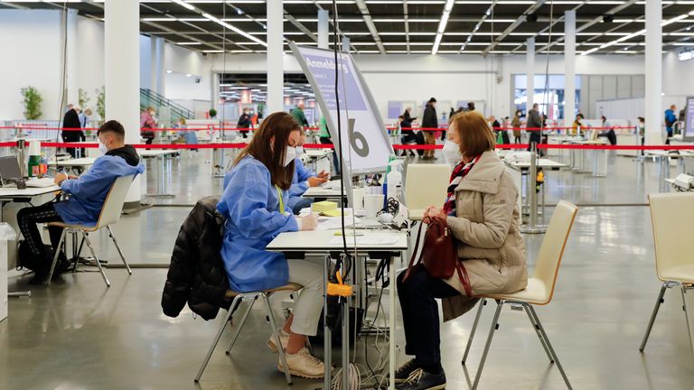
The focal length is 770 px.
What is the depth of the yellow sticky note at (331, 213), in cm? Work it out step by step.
Opposite edges: (319, 214), (341, 211)
True size ~ 11.1 cm
Size in pixels = sqrt((341 - 319)**2 + (214 - 211)**2) = 22 px
Distance = focal length * true size / size in pixels = 770 * 11.1 / 22 = 388.5 cm
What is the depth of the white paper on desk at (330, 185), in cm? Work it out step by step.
Opposite edges: (322, 185), (341, 185)
True size ~ 12.7 cm
Size in pixels = 341 - 322 = 19 px
Distance = focal length * true size / size in pixels = 770 * 12.7 / 19 = 514.7 cm
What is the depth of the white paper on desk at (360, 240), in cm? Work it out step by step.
Opposite edges: (330, 240), (398, 239)
True size ~ 25.6 cm
Size in pixels = sqrt((398 - 330)**2 + (240 - 239)**2) = 68 px
Distance = focal length * true size / size in pixels = 770 * 25.6 / 68 = 289.9 cm
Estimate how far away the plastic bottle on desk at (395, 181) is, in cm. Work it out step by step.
Opposite edges: (394, 159), (394, 198)
True size ~ 17.8 cm
Size in pixels = 198 - 159 = 39 px
Distance = focal length * true size / size in pixels = 770 * 17.8 / 39 = 351.4 cm
